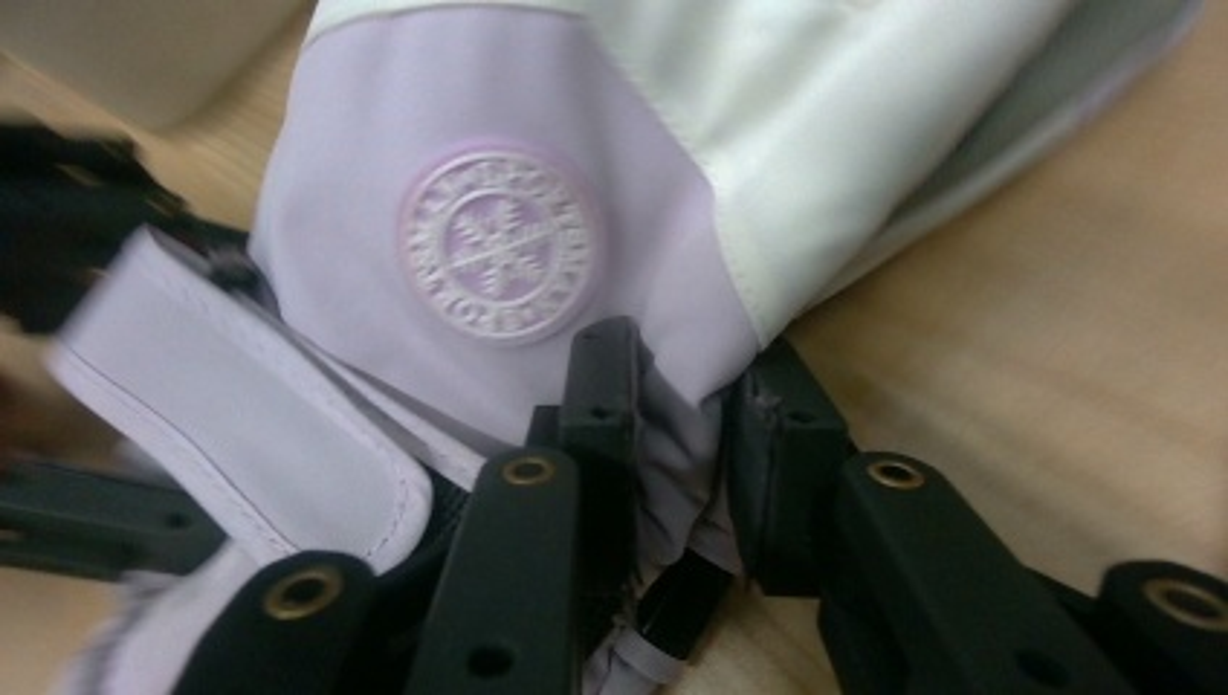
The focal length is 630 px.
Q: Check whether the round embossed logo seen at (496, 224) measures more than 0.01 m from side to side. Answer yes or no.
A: Yes.
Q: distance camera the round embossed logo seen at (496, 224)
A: 90 mm, roughly.
